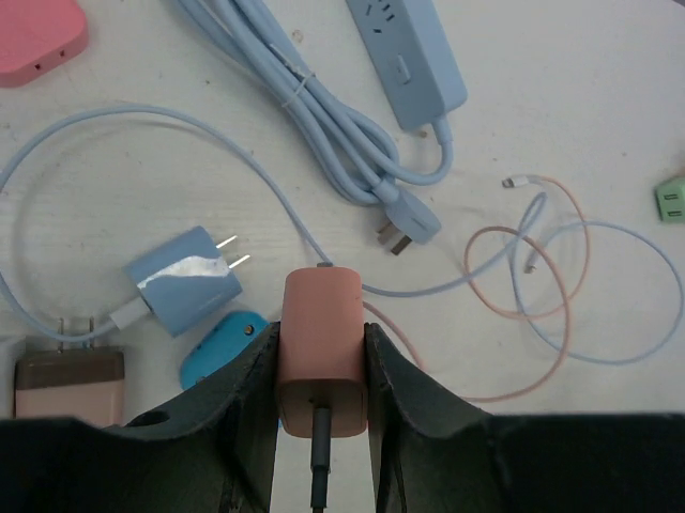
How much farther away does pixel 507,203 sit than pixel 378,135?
0.091 meters

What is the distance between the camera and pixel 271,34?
0.228 meters

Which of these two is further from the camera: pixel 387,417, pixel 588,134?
Pixel 588,134

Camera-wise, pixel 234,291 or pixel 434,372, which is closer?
Pixel 234,291

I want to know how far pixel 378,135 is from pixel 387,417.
0.194 meters

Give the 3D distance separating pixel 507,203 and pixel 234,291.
0.233 meters

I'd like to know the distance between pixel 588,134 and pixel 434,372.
0.271 meters

